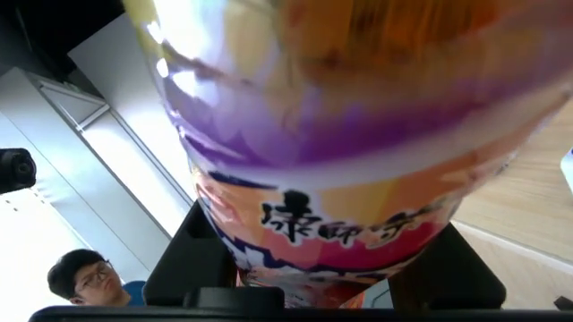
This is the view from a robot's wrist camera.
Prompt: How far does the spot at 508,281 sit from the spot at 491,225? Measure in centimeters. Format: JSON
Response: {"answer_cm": 16.1}

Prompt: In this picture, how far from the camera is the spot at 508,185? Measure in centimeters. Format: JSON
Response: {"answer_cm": 42.0}

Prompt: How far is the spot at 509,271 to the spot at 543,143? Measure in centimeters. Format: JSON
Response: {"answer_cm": 19.8}

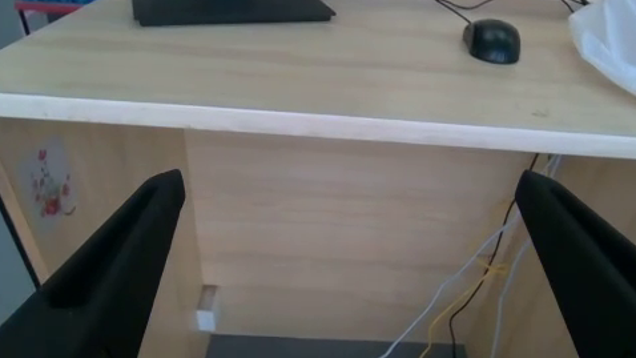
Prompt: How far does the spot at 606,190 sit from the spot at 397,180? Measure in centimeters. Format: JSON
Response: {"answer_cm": 35.8}

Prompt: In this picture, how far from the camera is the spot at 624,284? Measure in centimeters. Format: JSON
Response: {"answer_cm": 8.6}

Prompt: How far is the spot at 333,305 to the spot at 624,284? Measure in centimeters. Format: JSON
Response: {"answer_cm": 107.7}

